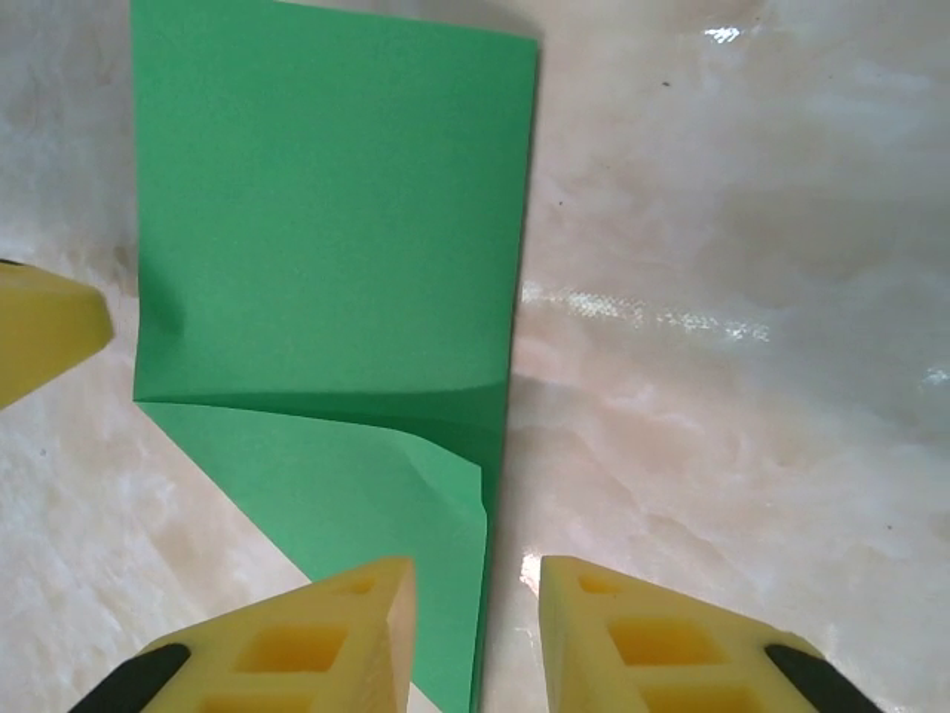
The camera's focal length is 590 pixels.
is the green sheet seen at (334, 156) on the gripper's right side
Return a boolean. Answer: False
Along the gripper's pointing direction, how far is the fingertip plane from the green sheet seen at (334, 156) in cm? Answer: Roughly 10.0 centimeters ahead of the tips.
